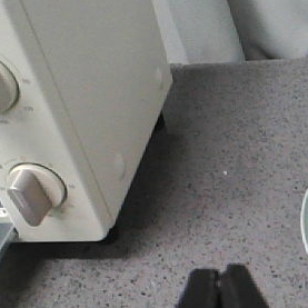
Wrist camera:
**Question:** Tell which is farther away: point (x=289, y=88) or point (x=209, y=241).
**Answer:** point (x=289, y=88)

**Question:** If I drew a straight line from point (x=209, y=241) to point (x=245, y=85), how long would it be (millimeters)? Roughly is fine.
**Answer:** around 214 mm

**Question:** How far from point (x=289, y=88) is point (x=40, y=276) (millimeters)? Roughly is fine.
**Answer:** around 286 mm

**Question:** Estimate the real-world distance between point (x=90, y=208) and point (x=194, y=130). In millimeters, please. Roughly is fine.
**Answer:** around 175 mm

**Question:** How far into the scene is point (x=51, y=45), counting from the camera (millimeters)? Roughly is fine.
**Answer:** around 313 mm

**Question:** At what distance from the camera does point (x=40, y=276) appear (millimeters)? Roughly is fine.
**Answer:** around 401 mm

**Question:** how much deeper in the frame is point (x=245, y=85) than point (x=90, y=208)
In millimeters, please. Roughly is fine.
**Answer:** around 189 mm

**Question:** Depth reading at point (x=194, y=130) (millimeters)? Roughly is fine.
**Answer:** around 502 mm

